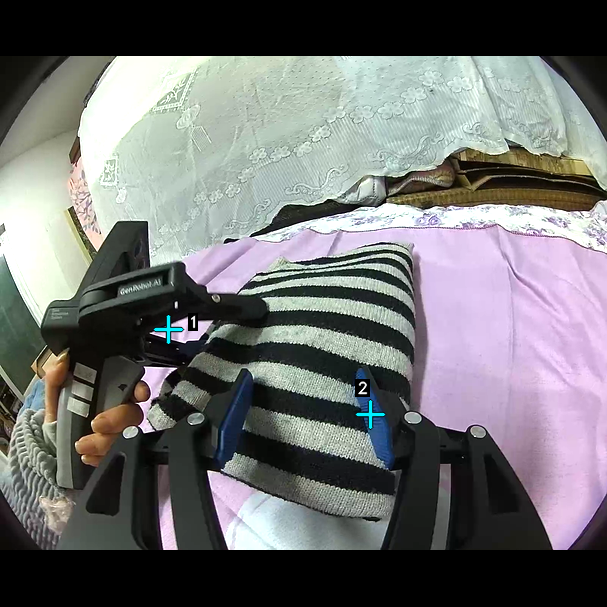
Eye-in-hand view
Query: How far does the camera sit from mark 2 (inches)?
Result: 3.5 inches or so.
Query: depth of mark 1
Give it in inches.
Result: Approximately 13.7 inches.
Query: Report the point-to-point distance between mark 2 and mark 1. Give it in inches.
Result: ~14.4 inches
